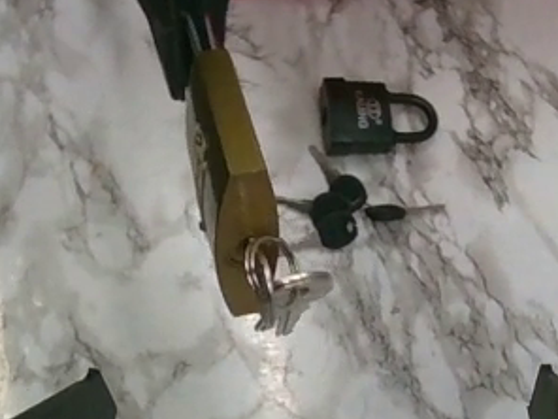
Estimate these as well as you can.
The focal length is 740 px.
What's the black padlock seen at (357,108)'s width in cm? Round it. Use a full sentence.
Measured across, the black padlock seen at (357,108) comes to 5cm.

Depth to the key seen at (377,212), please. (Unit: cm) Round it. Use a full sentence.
The distance between the lens and the key seen at (377,212) is 53cm.

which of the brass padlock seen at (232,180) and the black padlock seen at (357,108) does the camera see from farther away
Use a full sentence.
Between the brass padlock seen at (232,180) and the black padlock seen at (357,108), the one lying at greater depth is the black padlock.

